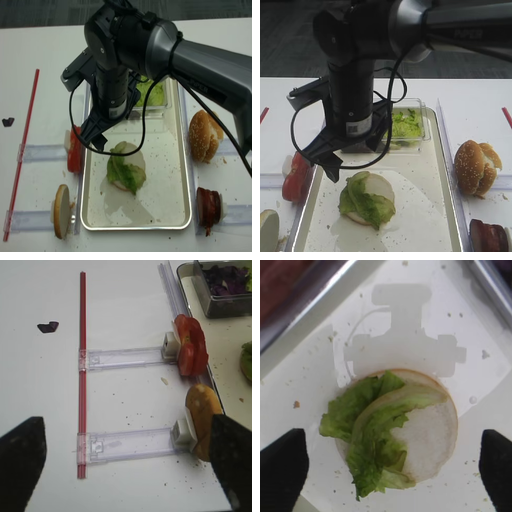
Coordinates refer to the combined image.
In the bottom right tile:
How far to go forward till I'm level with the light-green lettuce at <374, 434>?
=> Roughly 0.049 meters.
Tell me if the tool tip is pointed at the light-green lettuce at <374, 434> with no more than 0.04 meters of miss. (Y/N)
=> Y
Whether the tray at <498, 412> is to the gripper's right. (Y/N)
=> Y
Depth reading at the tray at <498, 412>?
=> I'd estimate 0.203 meters.
